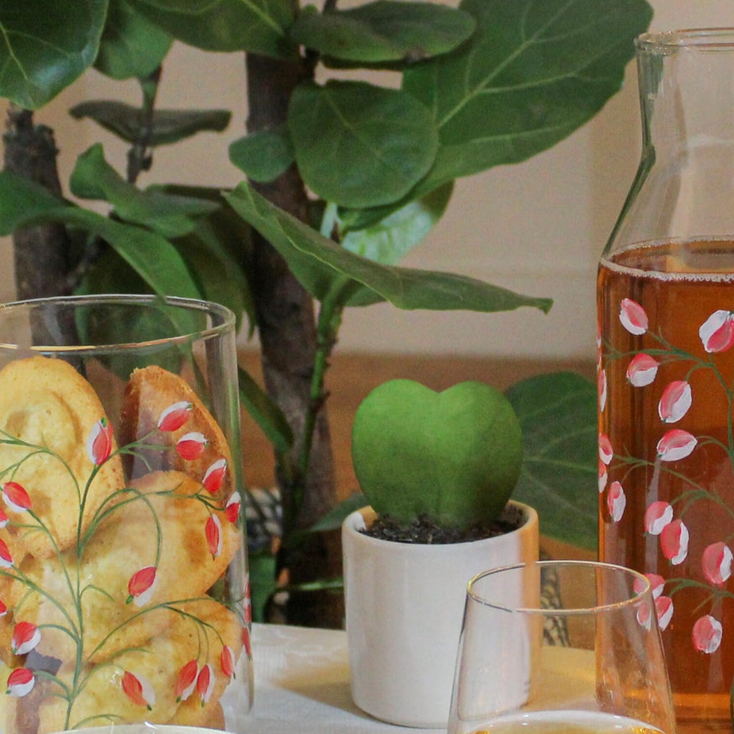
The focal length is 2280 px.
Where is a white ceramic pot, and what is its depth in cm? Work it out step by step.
Position in the image: (413, 613)
Edge pixels: (367, 712), (511, 503)
Size in pixels = √((511 - 367)² + (712 - 503)²) = 254 px
True size ≈ 10.0 cm
Depth = focal length × true size / size in pixels = 2280 × 10.0 / 254 = 89.8 cm
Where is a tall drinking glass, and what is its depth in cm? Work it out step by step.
Position in the image: (103, 512)
Edge pixels: (88, 300), (121, 720)
Size in pixels = √((121 - 88)² + (720 - 300)²) = 421 px
True size ≈ 15.0 cm
Depth = focal length × true size / size in pixels = 2280 × 15.0 / 421 = 81.2 cm
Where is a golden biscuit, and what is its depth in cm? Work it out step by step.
Position in the image: (42, 455)
Edge pixels: (42, 356), (42, 558)
Size in pixels = 558 - 356 = 202 px
True size ≈ 7.1 cm
Depth = focal length × true size / size in pixels = 2280 × 7.1 / 202 = 80.1 cm
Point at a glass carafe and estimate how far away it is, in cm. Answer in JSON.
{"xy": [725, 375], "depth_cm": 82.2}
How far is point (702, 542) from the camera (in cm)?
83.4
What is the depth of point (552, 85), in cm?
112.1
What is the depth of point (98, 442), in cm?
79.1
